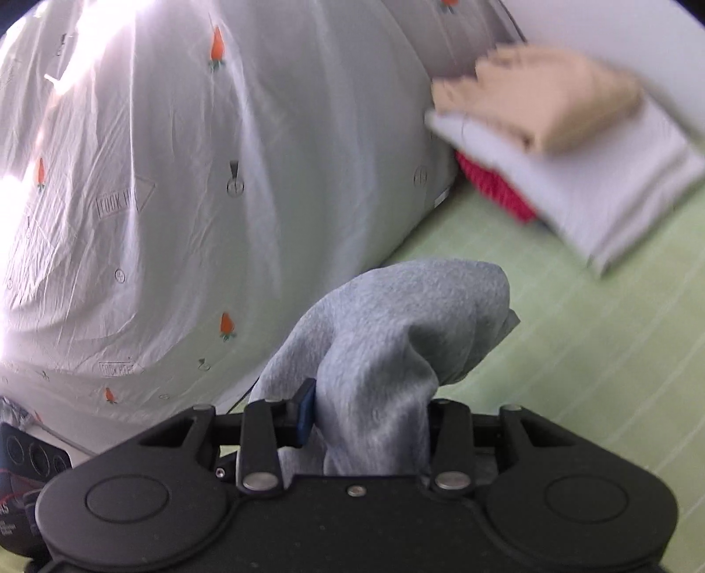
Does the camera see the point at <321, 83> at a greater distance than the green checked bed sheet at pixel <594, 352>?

yes

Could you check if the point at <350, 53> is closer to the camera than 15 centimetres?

no

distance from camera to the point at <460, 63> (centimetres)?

39.3 centimetres, roughly.

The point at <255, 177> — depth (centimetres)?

I'd estimate 44.7 centimetres.

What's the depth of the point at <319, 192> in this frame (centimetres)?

About 48.1 centimetres from the camera.

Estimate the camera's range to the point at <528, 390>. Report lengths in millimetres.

Close to 260 millimetres.

